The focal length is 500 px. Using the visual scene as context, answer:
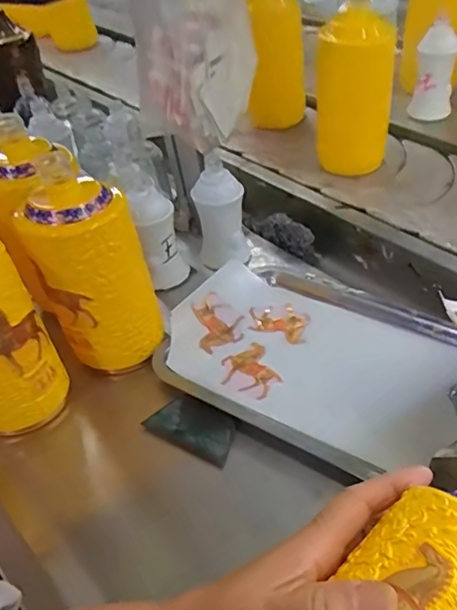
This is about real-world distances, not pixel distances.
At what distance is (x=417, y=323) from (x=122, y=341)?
28.5 cm

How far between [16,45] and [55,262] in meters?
0.542

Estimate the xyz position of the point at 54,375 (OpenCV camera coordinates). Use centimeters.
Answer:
(-14.9, 6.7, 45.5)

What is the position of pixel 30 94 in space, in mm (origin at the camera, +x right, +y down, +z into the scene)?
(-254, -264, 764)

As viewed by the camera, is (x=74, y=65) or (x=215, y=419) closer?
(x=215, y=419)

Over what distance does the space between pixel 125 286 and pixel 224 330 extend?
0.394 ft

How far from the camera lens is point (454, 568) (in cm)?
18.2

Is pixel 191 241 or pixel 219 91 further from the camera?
pixel 191 241

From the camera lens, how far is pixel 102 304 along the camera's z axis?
449 mm

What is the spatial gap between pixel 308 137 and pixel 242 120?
0.133 meters

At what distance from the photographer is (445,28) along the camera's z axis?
689 mm

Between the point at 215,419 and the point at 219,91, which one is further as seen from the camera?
the point at 219,91

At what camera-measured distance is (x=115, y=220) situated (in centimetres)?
41.9

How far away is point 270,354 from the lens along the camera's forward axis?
0.499m

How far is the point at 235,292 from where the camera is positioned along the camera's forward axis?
0.547m

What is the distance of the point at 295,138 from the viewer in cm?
81.0

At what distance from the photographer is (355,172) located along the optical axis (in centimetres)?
68.5

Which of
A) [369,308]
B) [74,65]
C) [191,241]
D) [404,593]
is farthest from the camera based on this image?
[74,65]

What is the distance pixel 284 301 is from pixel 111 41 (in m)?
0.841

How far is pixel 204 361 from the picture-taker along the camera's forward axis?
0.495 m

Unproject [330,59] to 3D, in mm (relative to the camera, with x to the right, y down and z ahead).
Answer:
(121, -270, 625)

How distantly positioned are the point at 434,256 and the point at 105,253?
318mm

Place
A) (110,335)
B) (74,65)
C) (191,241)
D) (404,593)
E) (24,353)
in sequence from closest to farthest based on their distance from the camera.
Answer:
(404,593) < (24,353) < (110,335) < (191,241) < (74,65)
